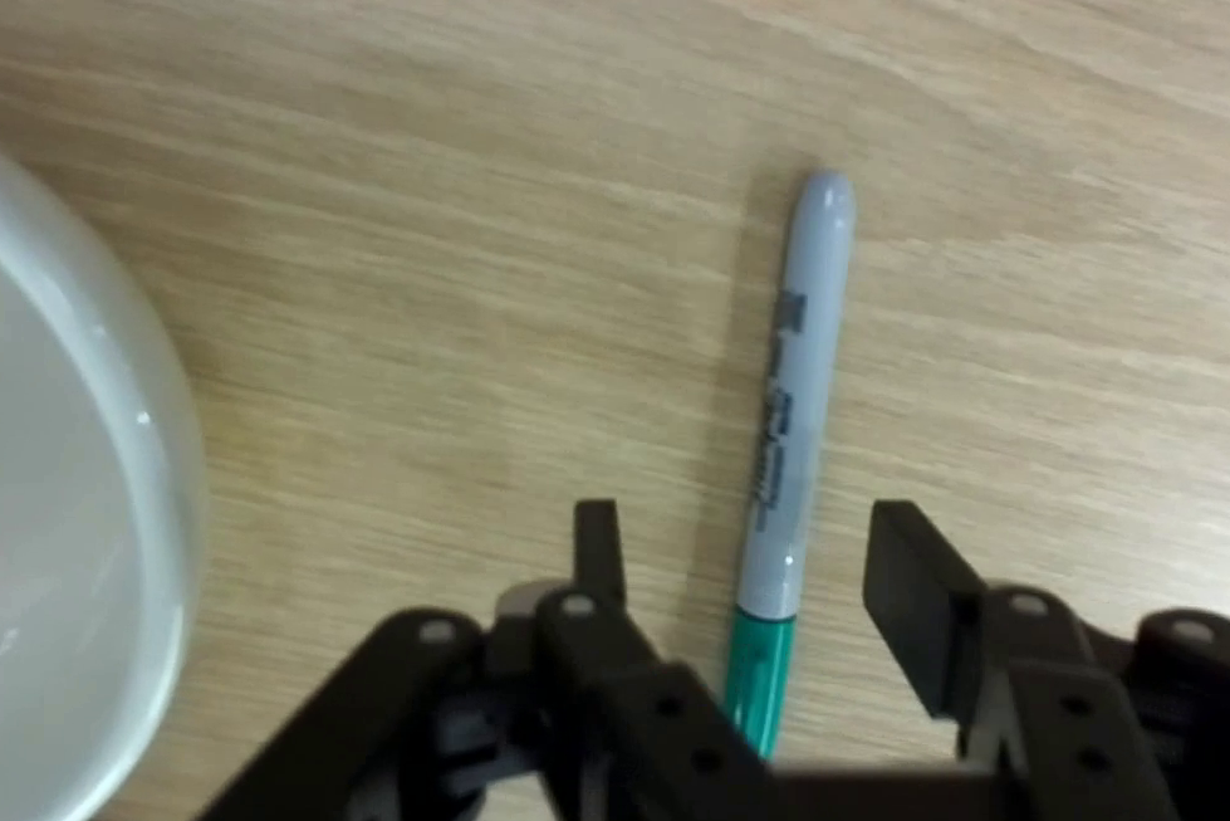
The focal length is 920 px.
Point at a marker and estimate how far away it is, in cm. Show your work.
Position in the image: (799, 415)
Endpoints: (756, 458), (818, 467)
Span in pixels = sqrt((818 - 756)^2 + (467 - 458)^2) = 63 px
Physical span ≈ 1.2 cm
Distance = focal length * physical span / span in pixels = 920 * 1.2 / 63 = 17.5 cm
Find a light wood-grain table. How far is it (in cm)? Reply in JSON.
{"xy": [452, 250], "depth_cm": 16.8}
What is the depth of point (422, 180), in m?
0.164
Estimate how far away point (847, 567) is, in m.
0.192
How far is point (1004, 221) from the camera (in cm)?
16.9
